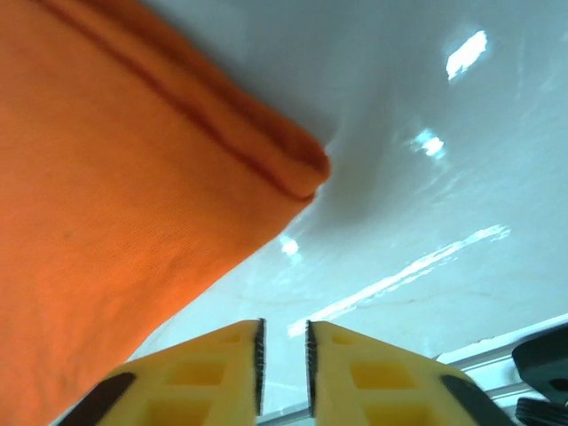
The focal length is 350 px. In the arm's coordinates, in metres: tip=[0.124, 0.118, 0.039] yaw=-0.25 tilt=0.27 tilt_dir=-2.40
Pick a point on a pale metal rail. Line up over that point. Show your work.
Pale metal rail: pixel (497, 351)
Going straight down, the gripper lands at: (299, 261)
Offset right in the picture ≈ 0.078 m
Offset up in the picture ≈ -0.041 m
Picture right, in the arm's axes = (cos(yaw), sin(yaw)) = (cos(-0.25), sin(-0.25)) = (0.969, -0.247)
Picture up, in the arm's axes = (-sin(yaw), cos(yaw)) = (0.247, 0.969)
Move = offset right × picture right + offset up × picture up = 0.078 × (0.969, -0.247) + (-0.041) × (0.247, 0.969) = (0.065, -0.059) m
New position = tip + move = (0.124, 0.118) + (0.065, -0.059) = (0.189, 0.059) m
Length of the move = √(0.065² + (-0.059)²) = 0.088 m
Lined up already (within 0.02 m)? 0.088 ≥ 0.02, so no
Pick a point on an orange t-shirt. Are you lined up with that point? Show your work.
Orange t-shirt: pixel (107, 223)
Going straight down, the gripper lands at: (299, 261)
Offset right in the picture ≈ -0.064 m
Offset up in the picture ≈ 0.009 m
Picture right, in the arm's axes = (cos(yaw), sin(yaw)) = (cos(-0.25), sin(-0.25)) = (0.969, -0.247)
Picture up, in the arm's axes = (-sin(yaw), cos(yaw)) = (0.247, 0.969)
Move = offset right × picture right + offset up × picture up = -0.064 × (0.969, -0.247) + 0.009 × (0.247, 0.969) = (-0.060, 0.025) m
New position = tip + move = (0.124, 0.118) + (-0.060, 0.025) = (0.064, 0.143) m
Length of the move = √((-0.060)² + 0.025²) = 0.065 m
Lined up (within 0.02 m)? 0.065 ≥ 0.02, so no
